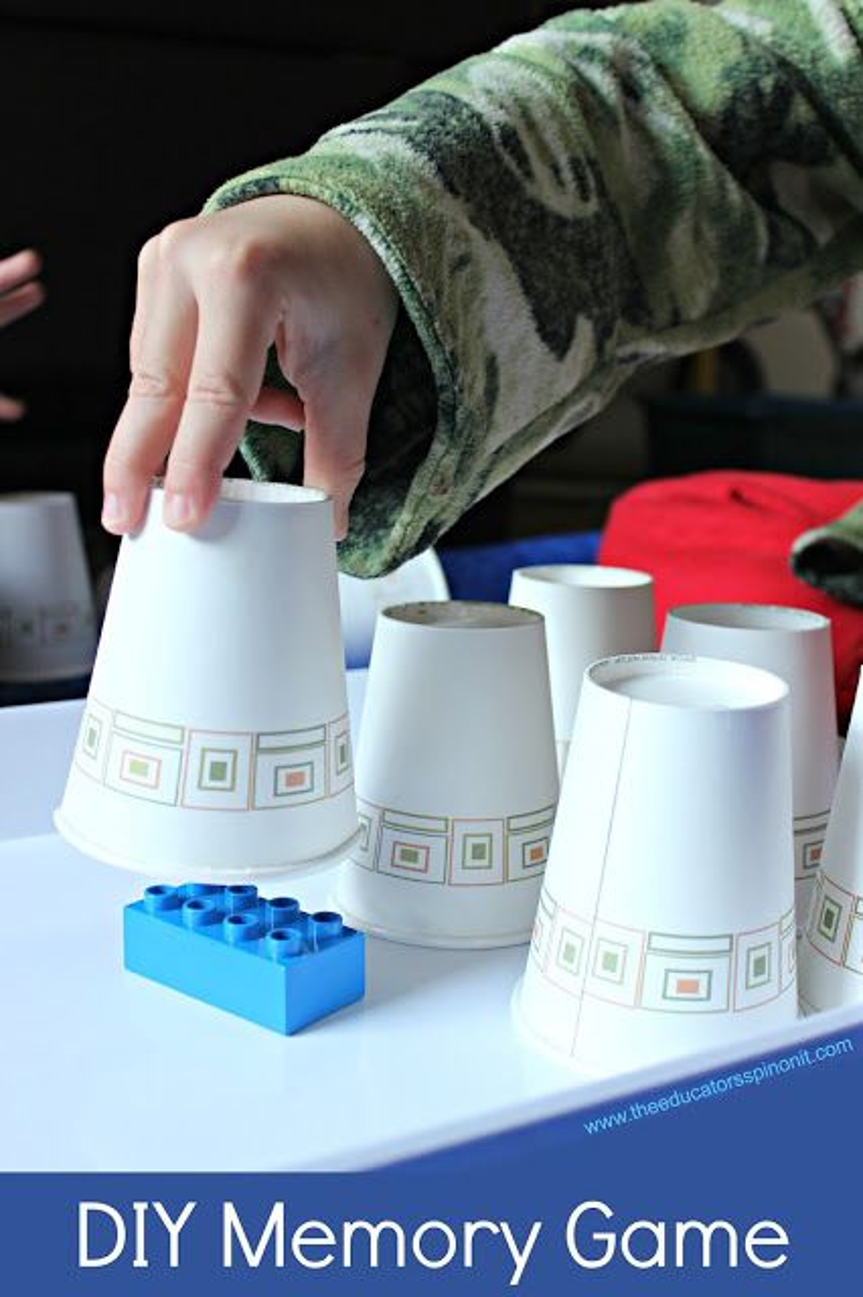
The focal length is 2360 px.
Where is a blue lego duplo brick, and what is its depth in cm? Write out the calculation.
Pixel: (246, 953)
Endpoints: (124, 923), (363, 981)
Size in the image = √((363 − 124)² + (981 − 923)²) = 246 px
Real size ≈ 6.3 cm
Depth = focal length × real size ÷ size in the image = 2360 × 6.3 ÷ 246 = 60.4 cm
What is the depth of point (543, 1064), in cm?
57.7
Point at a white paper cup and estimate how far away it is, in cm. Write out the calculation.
Pixel: (665, 866)
Endpoints: (629, 1069), (701, 659)
Size in the image = √((701 − 629)² + (1069 − 659)²) = 416 px
Real size ≈ 9.9 cm
Depth = focal length × real size ÷ size in the image = 2360 × 9.9 ÷ 416 = 56.2 cm
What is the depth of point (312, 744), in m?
0.583
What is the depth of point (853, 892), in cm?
59.0
